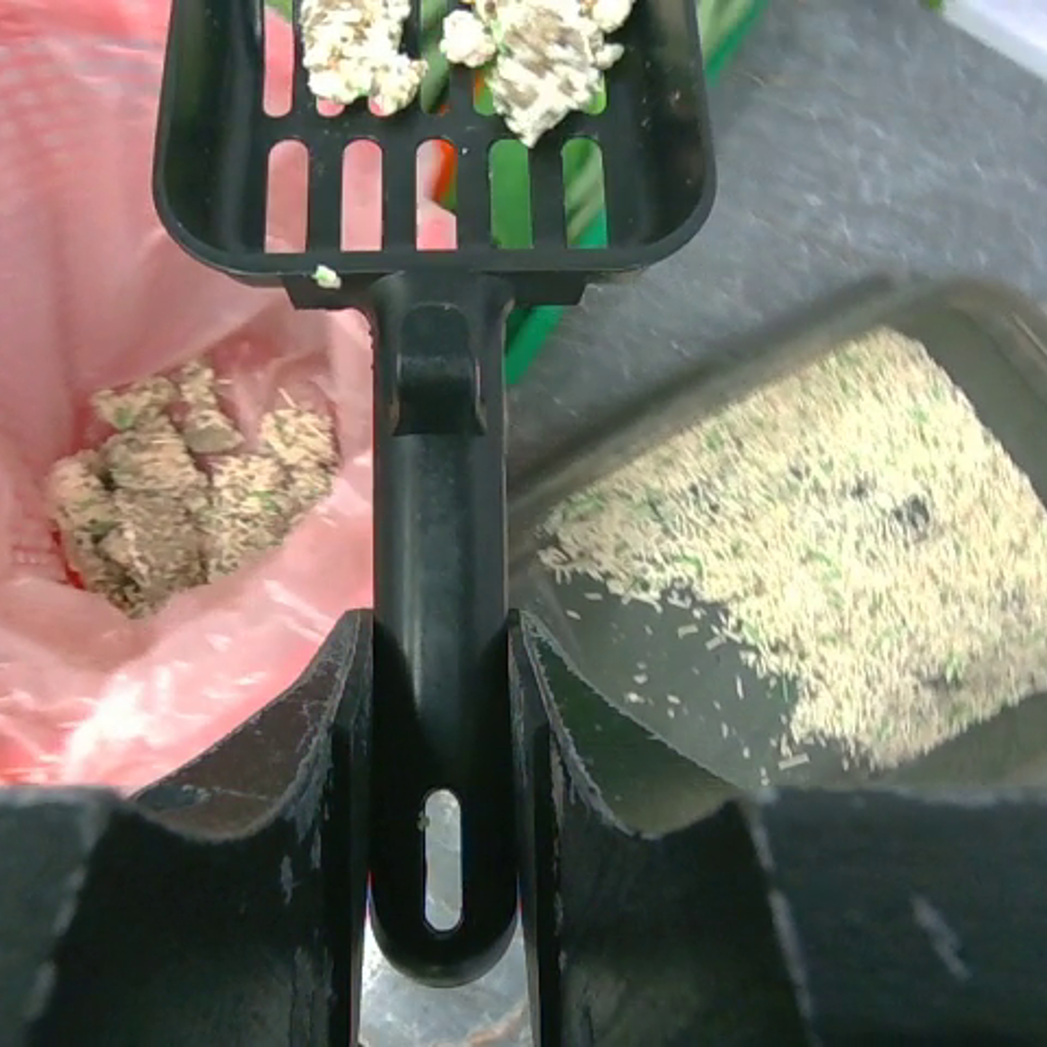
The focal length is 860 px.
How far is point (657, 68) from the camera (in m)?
0.156
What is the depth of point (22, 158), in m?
0.305
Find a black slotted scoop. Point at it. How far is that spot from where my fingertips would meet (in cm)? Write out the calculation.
Where the fingertips would meet: pixel (441, 629), depth ≈ 14.9 cm
Black slotted scoop: pixel (437, 306), depth ≈ 13.6 cm
Ahead = object depth - fingertip depth = 13.6 - 14.9 = -1.3 cm
Right of the fingertips ≈ 0.0 cm
Down from the fingertips ≈ -5.3 cm
Distance = sqrt(ahead^2 + right^2 + down^2) = sqrt((-1.3)^2 + 0.0^2 + (-5.3)^2) = 5.5 cm
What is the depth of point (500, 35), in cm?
15.4
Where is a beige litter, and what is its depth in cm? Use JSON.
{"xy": [891, 568], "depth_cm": 47.4}
